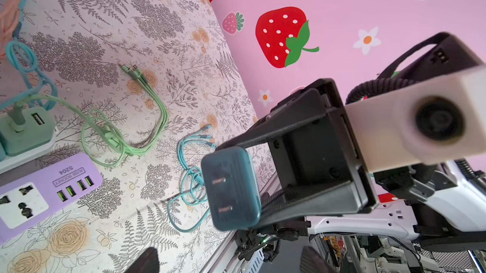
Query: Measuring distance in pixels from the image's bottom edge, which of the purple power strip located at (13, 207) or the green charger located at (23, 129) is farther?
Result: the green charger
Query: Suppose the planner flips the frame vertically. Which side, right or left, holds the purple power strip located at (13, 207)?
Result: left
